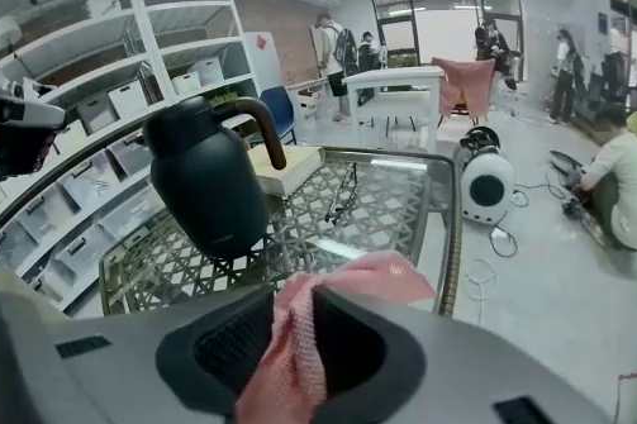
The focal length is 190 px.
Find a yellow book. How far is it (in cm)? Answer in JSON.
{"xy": [302, 160], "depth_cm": 40.2}
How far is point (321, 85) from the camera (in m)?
3.083
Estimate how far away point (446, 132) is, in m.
1.897
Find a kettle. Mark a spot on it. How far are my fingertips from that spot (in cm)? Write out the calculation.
Where the fingertips would meet: at (280, 283), depth ≈ 10.7 cm
Kettle: at (203, 175), depth ≈ 20.1 cm
Forward = object depth − fingertip depth = 20.1 − 10.7 = 9.4 cm
Right of the fingertips ≈ -9.3 cm
Down from the fingertips ≈ -7.4 cm
Total distance = √(forward² + right² + down²) = √(9.4² + (-9.3)² + (-7.4)²) = 15.2 cm
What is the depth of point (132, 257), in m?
0.345
